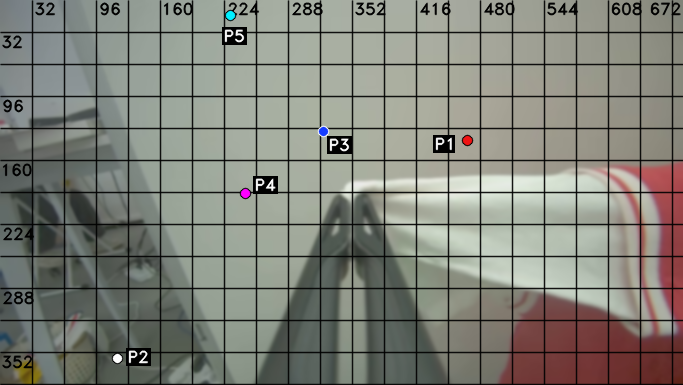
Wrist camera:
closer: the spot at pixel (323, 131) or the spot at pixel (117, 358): the spot at pixel (323, 131)
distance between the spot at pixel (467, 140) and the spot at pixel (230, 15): 256mm
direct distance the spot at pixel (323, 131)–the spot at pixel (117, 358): 1074mm
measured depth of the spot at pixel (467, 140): 260mm
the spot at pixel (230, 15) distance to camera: 235mm
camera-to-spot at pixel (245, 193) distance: 289mm
